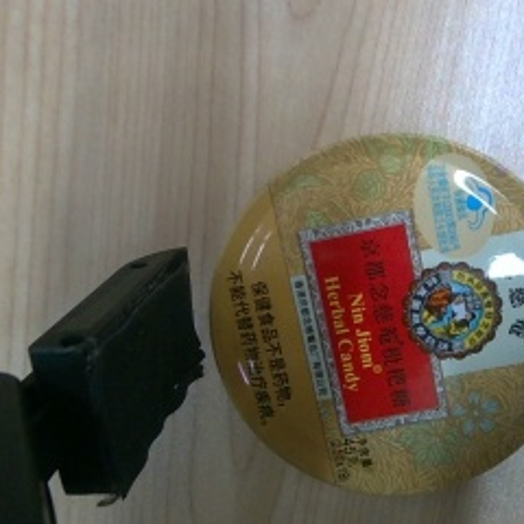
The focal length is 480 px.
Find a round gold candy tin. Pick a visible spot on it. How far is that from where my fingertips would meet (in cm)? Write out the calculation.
Where the fingertips would meet: pixel (374, 293), depth: about 11.4 cm
Round gold candy tin: pixel (396, 287), depth: about 8.8 cm
Forward = object depth - fingertip depth = 8.8 - 11.4 = -2.6 cm
Right of the fingertips: about 0.2 cm
Down from the fingertips: about -0.3 cm
Distance = sqrt(forward^2 + right^2 + down^2) = sqrt((-2.6)^2 + 0.2^2 + (-0.3)^2) = 2.6 cm
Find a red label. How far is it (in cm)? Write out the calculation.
Location: (363, 269)
Edges: (356, 232), (392, 416)
Size in the image = sqrt((392 - 356)^2 + (416 - 232)^2) = 187 px
Real size: about 3.6 cm
Depth = focal length * real size / size in the image = 480 * 3.6 / 187 = 9.2 cm
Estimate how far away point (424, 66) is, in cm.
10.6
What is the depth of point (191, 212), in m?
0.11
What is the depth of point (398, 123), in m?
0.11
